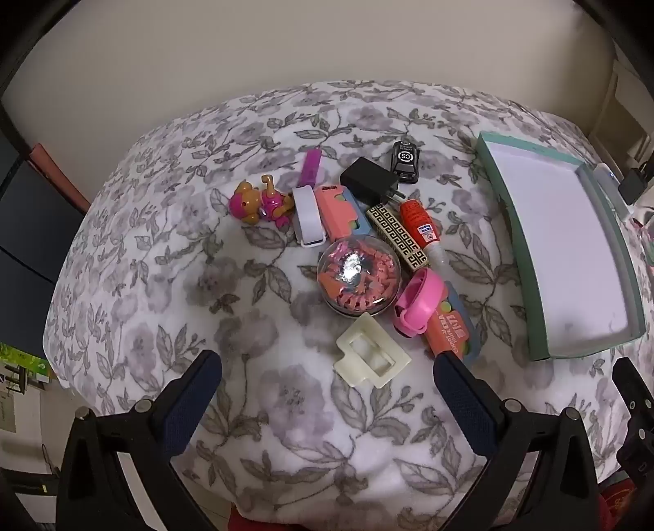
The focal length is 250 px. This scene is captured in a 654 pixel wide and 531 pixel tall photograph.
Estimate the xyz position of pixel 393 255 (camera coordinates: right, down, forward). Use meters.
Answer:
(0.056, -0.020, 0.200)

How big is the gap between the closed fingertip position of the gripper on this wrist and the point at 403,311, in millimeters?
61

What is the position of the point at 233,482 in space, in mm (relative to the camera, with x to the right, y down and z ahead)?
(-84, 184, 162)

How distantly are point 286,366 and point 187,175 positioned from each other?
35.0 cm

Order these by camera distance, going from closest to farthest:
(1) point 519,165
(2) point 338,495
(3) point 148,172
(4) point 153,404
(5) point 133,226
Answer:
(4) point 153,404 < (2) point 338,495 < (1) point 519,165 < (5) point 133,226 < (3) point 148,172

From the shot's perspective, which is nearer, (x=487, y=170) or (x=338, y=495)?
(x=338, y=495)

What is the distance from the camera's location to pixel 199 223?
11.45 inches

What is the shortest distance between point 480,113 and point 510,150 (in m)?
0.123

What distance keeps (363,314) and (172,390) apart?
13.8 cm

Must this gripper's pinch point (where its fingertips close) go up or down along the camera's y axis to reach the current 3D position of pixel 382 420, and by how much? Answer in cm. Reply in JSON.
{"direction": "down", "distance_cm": 7.5}

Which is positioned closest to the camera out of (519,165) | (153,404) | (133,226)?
(153,404)

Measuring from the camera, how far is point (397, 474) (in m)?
0.150

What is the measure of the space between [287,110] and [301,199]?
288 millimetres

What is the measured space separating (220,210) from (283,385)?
0.224 metres

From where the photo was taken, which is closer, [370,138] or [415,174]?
[415,174]

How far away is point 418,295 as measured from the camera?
155 mm

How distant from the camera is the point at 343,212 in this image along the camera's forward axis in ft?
0.759

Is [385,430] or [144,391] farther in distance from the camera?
[144,391]

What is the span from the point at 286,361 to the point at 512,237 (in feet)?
0.836

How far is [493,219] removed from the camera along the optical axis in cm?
22.6

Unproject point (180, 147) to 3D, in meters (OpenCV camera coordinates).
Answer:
(-0.306, -0.280, 0.407)

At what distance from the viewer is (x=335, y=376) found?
19.4 cm

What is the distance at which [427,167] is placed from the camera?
268 mm

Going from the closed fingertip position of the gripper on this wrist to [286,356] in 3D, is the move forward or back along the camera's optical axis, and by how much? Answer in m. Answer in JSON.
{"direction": "forward", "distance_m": 0.076}

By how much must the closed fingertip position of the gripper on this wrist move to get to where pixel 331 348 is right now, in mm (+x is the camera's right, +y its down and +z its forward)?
(5, 22, 74)

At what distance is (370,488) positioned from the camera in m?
0.148

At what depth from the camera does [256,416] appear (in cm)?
18.8
